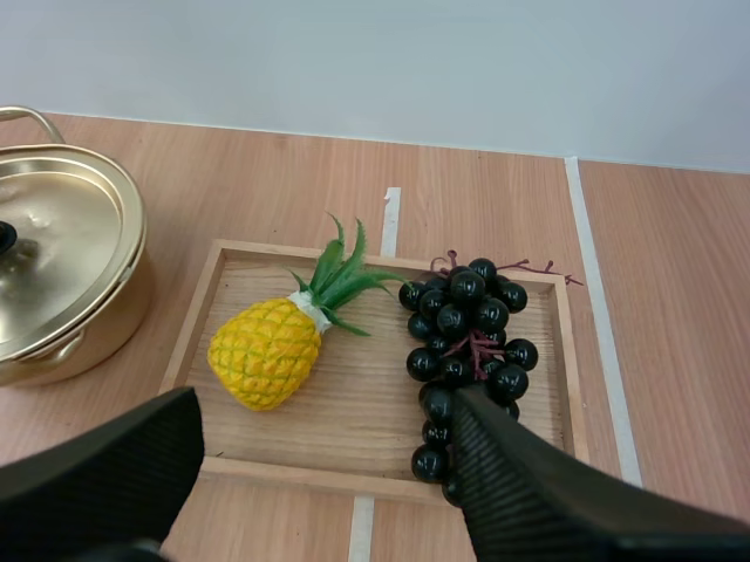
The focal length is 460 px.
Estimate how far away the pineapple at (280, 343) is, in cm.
27.4
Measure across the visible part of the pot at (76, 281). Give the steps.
True size ≈ 15.7 cm
Edges: (76, 146), (76, 374)
Size in pixels = 374 - 146 = 228 px
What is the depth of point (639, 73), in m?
0.356
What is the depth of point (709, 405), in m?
0.311
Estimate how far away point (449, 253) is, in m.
0.338
